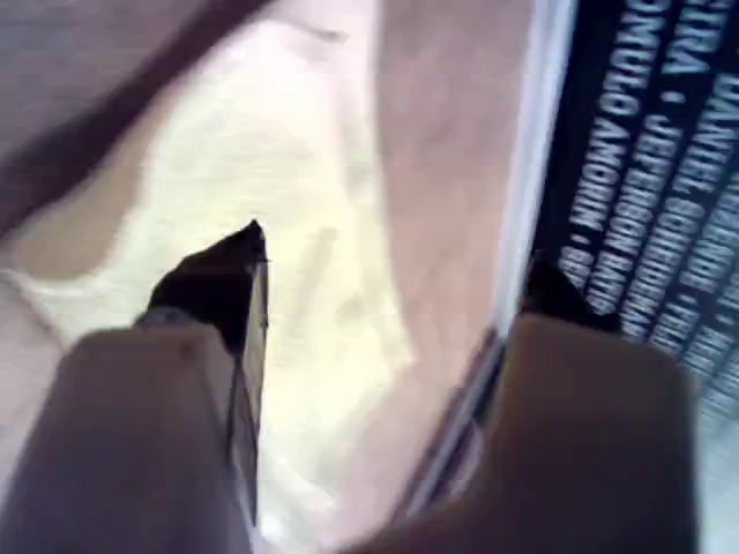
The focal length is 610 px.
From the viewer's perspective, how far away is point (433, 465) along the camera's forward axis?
0.76 m

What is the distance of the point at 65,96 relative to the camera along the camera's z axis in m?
0.14

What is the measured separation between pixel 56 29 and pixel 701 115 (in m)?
0.58

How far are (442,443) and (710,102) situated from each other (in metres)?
0.47

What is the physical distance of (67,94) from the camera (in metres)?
0.14

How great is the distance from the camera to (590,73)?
1.874ft

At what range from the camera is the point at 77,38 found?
135 millimetres

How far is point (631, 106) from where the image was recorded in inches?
22.82

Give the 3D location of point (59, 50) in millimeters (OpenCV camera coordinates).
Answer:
(-62, -52, 132)

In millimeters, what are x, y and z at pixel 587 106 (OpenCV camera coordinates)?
(240, -178, 601)

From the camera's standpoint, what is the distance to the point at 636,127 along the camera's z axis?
0.59 m

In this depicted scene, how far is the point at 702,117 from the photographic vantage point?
553mm

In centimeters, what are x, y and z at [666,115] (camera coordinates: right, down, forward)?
(30.3, -16.0, 56.9)

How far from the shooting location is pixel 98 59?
0.14m
